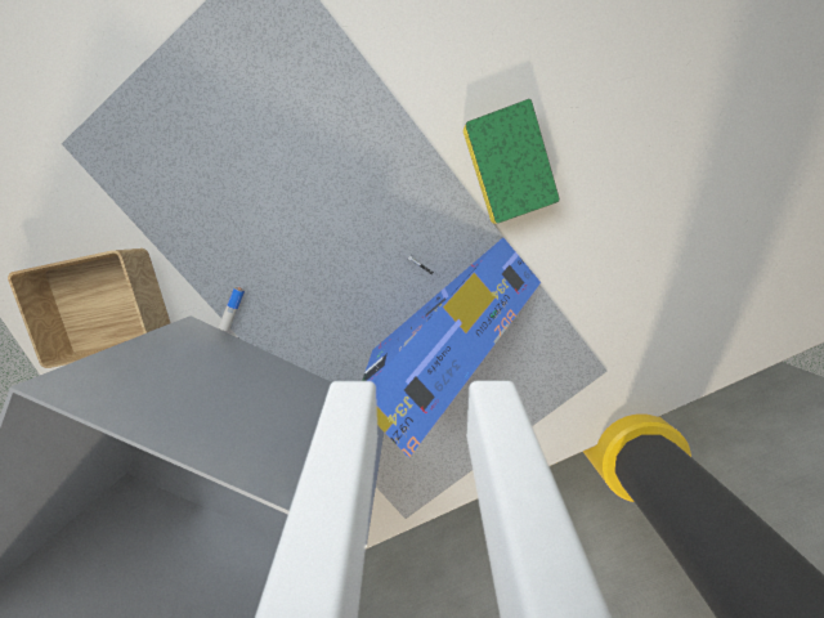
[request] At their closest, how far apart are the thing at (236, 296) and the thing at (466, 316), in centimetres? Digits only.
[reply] 13.8
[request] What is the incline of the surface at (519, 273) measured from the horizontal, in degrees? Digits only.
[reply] 38
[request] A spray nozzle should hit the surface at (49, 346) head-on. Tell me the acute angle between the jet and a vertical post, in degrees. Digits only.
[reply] 90
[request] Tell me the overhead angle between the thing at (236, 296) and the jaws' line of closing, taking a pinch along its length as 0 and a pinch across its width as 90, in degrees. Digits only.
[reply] 65
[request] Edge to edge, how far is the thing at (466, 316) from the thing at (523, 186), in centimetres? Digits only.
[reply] 1.5
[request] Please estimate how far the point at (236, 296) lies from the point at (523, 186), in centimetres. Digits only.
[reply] 28.8
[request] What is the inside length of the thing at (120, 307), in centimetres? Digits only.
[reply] 10.3
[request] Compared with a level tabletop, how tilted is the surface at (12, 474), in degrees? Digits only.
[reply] 90
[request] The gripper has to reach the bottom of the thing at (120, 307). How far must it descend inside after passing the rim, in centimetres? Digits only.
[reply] 3.9
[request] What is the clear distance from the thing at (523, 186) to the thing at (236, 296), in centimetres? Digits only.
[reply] 24.8
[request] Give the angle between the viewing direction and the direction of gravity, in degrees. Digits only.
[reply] 11
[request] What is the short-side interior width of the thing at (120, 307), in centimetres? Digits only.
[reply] 8.8
